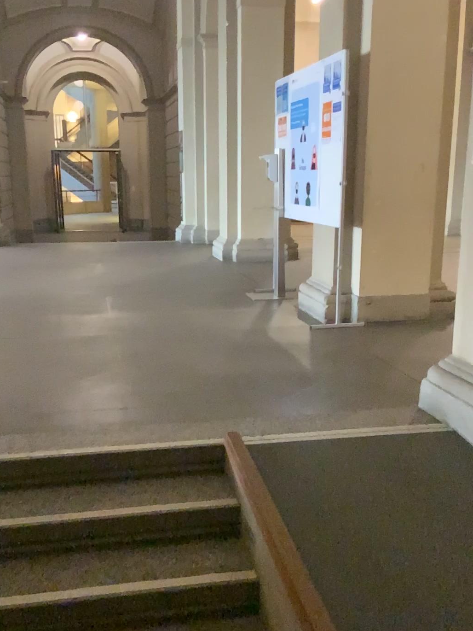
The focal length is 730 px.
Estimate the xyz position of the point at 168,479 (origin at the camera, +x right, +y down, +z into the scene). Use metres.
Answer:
(-0.28, 0.68, 3.02)

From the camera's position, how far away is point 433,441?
3160 millimetres

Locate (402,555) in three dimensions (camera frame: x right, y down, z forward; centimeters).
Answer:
(53, 77, 232)

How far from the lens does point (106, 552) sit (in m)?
2.69

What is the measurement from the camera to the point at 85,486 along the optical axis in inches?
115

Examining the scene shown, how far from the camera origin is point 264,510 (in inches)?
98.1

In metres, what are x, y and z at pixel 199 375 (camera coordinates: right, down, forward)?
(-0.21, 0.34, 4.09)

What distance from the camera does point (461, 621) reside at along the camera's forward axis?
2018mm

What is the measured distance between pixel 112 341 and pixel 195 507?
2.24m

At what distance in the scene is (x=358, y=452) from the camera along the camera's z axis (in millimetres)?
3043

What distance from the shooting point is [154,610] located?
2495mm

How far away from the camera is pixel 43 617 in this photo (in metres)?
2.40

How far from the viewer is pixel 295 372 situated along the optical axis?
4168mm
